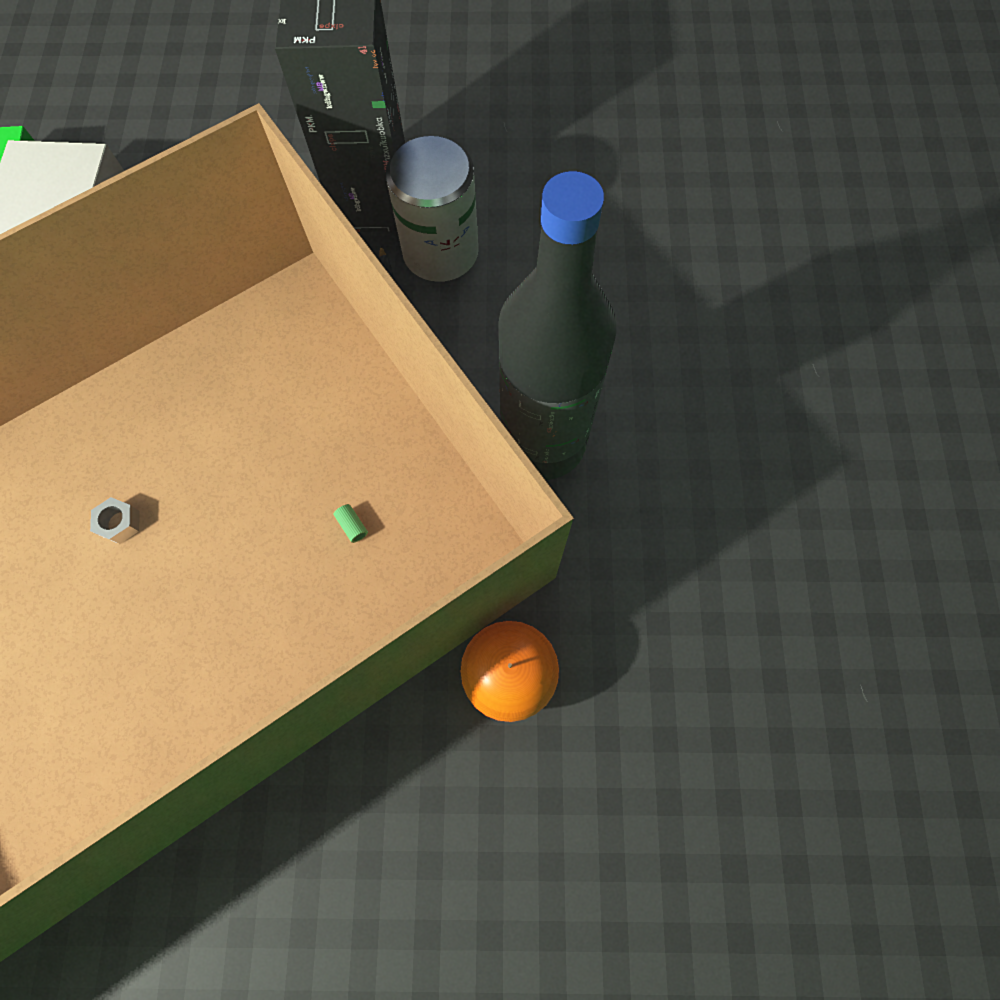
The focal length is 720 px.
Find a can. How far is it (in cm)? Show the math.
Pixel: (434, 207)
Edges: (427, 136), (436, 281)
Apparent size = √((436 - 427)² + (281 - 136)²) = 145 px
True size ≈ 12.2 cm
Depth = focal length · true size / apparent size = 720 · 12.2 / 145 = 60.6 cm
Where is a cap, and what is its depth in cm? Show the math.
Pixel: (350, 523)
Edges: (340, 507), (361, 539)
Apparent size = √((361 - 340)² + (539 - 507)²) = 38 px
True size ≈ 3.3 cm
Depth = focal length · true size / apparent size = 720 · 3.3 / 38 = 62.5 cm
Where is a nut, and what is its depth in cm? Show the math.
Pixel: (107, 513)
Edges: (91, 510), (138, 530)
Apparent size = √((138 - 91)² + (530 - 510)²) = 51 px
True size ≈ 4.2 cm
Depth = focal length · true size / apparent size = 720 · 4.2 / 51 = 59.3 cm
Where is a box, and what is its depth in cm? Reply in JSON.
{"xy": [344, 101], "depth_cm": 56.3}
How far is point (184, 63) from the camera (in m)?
0.782
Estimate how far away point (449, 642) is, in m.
0.541
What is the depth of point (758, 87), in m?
0.763
